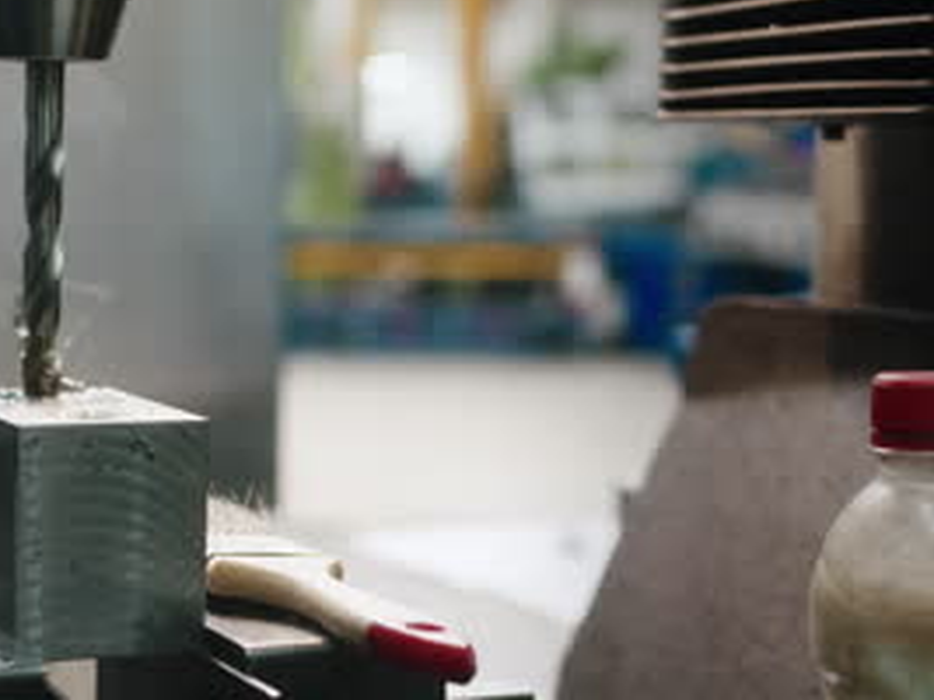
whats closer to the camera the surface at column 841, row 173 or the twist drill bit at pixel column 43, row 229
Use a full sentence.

Of the two, the surface at column 841, row 173 and the twist drill bit at pixel column 43, row 229, the one nearest the camera is the twist drill bit at pixel column 43, row 229.

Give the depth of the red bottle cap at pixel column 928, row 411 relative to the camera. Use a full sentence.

Measured from the camera, the red bottle cap at pixel column 928, row 411 is 83 centimetres away.

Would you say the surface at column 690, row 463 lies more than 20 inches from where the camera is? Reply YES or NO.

YES.

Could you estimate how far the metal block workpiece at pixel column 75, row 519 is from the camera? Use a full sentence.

Relative to the camera, the metal block workpiece at pixel column 75, row 519 sits at a depth of 79 centimetres.

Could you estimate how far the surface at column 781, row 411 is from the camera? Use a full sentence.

The surface at column 781, row 411 has a depth from the camera of 110 centimetres.

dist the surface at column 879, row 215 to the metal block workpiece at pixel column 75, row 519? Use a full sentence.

The Euclidean distance from the surface at column 879, row 215 to the metal block workpiece at pixel column 75, row 519 measures 43 centimetres.

